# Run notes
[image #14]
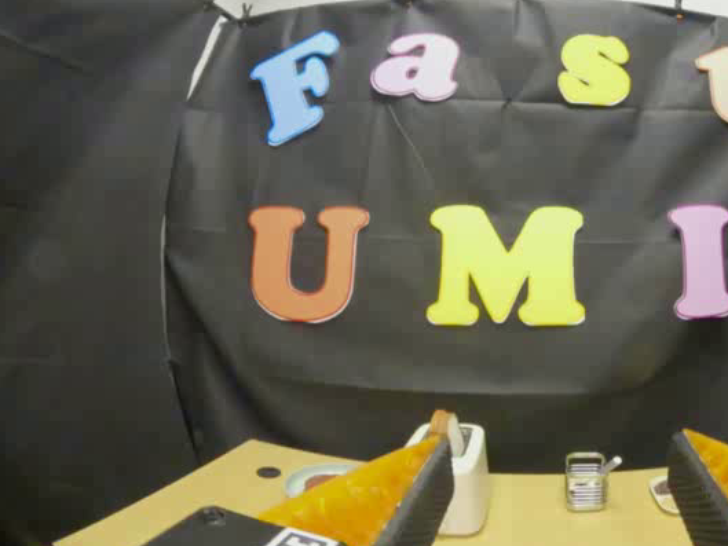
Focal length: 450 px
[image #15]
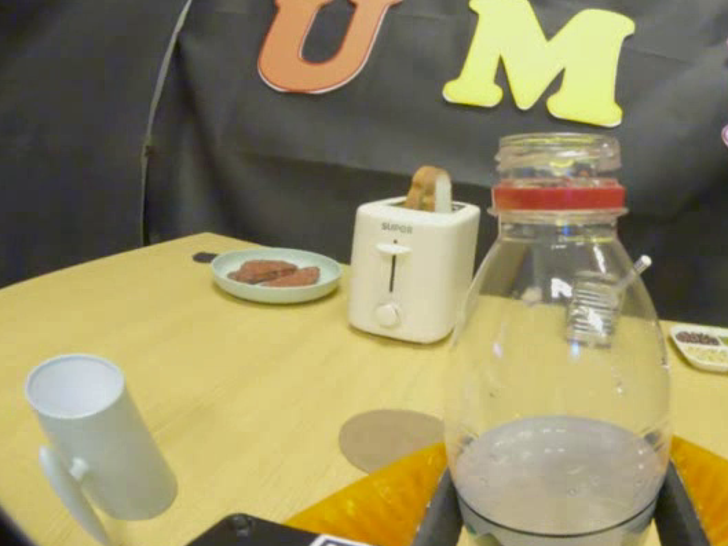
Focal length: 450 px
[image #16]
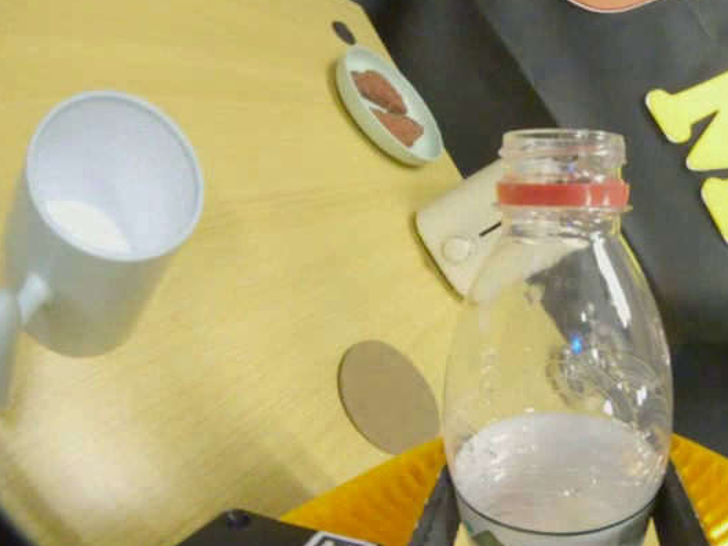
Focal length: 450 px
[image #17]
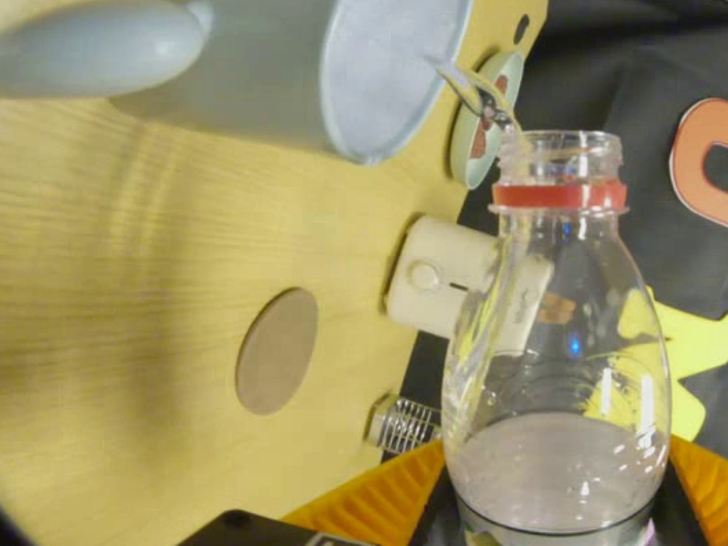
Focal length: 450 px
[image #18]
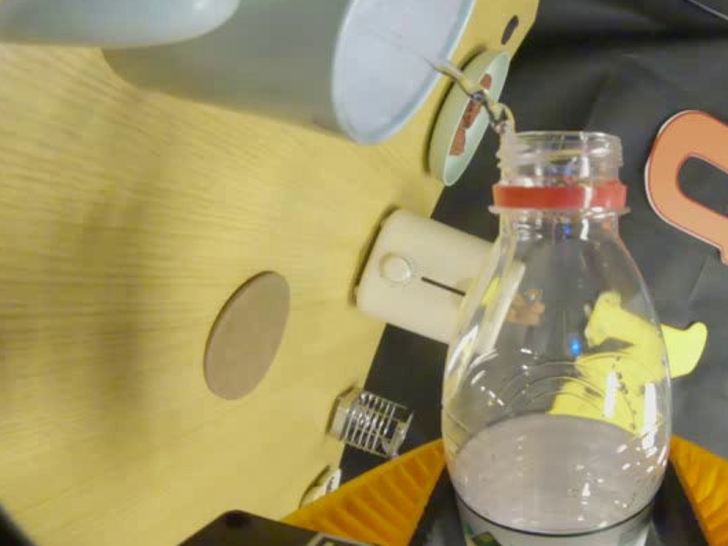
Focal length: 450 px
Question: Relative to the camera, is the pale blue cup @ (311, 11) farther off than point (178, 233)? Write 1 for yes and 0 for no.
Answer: 0

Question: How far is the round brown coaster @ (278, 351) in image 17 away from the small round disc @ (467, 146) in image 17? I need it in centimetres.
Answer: A straight line from the round brown coaster @ (278, 351) in image 17 to the small round disc @ (467, 146) in image 17 would be 33.4 cm long.

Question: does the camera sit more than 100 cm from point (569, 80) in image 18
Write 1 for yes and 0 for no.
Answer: 0

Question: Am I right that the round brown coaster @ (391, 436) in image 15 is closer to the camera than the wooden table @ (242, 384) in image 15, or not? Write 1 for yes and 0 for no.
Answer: 1

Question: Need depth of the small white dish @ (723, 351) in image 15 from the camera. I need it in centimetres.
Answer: Seen from the camera, the small white dish @ (723, 351) in image 15 lies at a depth of 43.5 cm.

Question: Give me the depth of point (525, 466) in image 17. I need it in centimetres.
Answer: The picture puts point (525, 466) in image 17 at a depth of 9.0 cm.

